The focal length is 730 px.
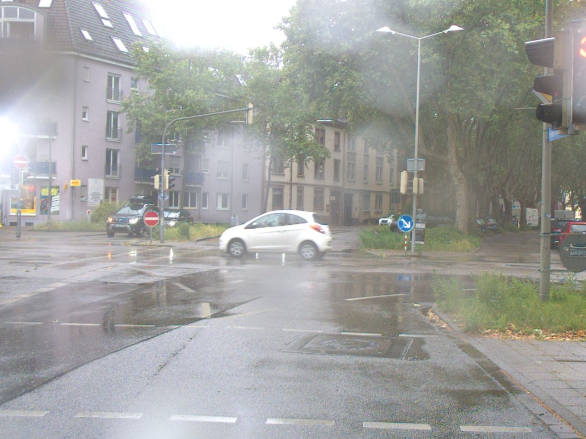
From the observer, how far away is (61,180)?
53.3 metres

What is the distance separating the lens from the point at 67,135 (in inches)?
2097

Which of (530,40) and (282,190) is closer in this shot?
(530,40)

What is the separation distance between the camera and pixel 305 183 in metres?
79.5

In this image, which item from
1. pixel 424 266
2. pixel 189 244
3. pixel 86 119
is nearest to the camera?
pixel 424 266

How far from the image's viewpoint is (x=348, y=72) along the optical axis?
110 feet

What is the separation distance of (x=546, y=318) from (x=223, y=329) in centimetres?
416

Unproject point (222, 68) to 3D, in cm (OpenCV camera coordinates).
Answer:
(-523, -1073, 5487)

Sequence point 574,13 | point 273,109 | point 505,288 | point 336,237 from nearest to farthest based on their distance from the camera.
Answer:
point 574,13 < point 505,288 < point 336,237 < point 273,109

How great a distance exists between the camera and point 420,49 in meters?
29.5

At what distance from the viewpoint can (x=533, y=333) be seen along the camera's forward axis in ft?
29.8

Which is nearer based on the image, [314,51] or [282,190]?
[314,51]

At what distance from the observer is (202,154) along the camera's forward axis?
6504cm

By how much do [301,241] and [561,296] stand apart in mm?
12079

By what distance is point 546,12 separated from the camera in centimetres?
702

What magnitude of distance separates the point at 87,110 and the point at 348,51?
1072 inches

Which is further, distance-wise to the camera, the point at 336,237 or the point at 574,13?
the point at 336,237

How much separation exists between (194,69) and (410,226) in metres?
28.6

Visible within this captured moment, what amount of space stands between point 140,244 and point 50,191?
2658 cm

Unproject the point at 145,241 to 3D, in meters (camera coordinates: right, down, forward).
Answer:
(-5.97, 0.85, 30.01)

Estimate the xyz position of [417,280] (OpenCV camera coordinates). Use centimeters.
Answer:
(465, 220, 2744)

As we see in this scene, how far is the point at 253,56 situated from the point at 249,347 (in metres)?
59.7

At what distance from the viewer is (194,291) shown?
30174 mm
